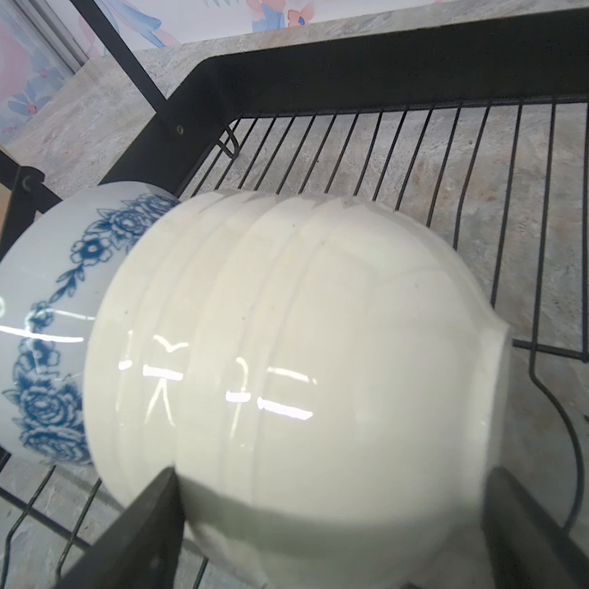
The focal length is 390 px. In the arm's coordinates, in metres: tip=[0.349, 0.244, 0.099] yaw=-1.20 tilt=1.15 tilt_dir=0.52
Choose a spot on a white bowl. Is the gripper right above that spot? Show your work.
White bowl: at (36, 315)
Spot straight below the gripper: (328, 491)
Offset right in the image ≈ -0.084 m
Offset up in the image ≈ 0.044 m
Image right, in the arm's axes = (cos(yaw), sin(yaw)) = (cos(-1.20), sin(-1.20)) = (0.362, -0.932)
Image up, in the arm's axes = (-sin(yaw), cos(yaw)) = (0.932, 0.362)
Move = offset right · image right + offset up · image up = -0.084 · (0.362, -0.932) + 0.044 · (0.932, 0.362) = (0.011, 0.094) m
Target = tip + move = (0.349, 0.244) + (0.011, 0.094) = (0.360, 0.338) m
Length of the move = √(0.011² + 0.094²) = 0.095 m
Lined up (within 0.02 m)? 0.095 ≥ 0.02, so no
